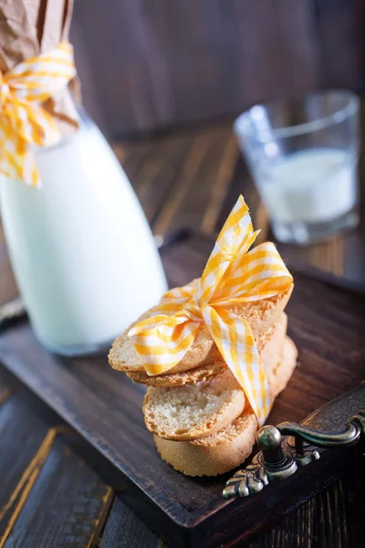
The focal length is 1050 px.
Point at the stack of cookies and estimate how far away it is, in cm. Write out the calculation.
Pixel: (209, 393)
Opposite edges: (158, 449), (291, 285)
Size in pixels = √((291 - 158)² + (449 - 285)²) = 211 px
Actual size ≈ 8.8 cm
Depth = focal length × actual size / size in pixels = 1050 × 8.8 / 211 = 43.8 cm
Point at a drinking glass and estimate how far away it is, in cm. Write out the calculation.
Pixel: (306, 163)
Opposite edges: (298, 100), (315, 240)
Size in pixels = √((315 - 298)² + (240 - 100)²) = 141 px
Actual size ≈ 8.9 cm
Depth = focal length × actual size / size in pixels = 1050 × 8.9 / 141 = 66.3 cm
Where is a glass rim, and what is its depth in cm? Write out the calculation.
Pixel: (305, 125)
Opposite edges: (234, 131), (359, 103)
Size in pixels = √((359 - 234)² + (131 - 103)²) = 128 px
Actual size ≈ 7.9 cm
Depth = focal length × actual size / size in pixels = 1050 × 7.9 / 128 = 64.8 cm
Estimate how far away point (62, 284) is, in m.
0.522
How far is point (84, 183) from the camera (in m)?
0.510
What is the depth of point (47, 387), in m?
0.523
